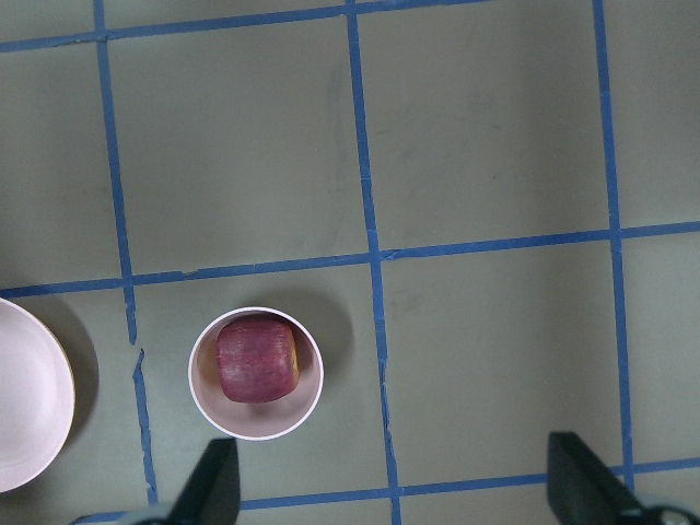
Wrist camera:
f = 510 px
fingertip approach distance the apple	28.4 centimeters.
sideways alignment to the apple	Left 9.9 centimeters.
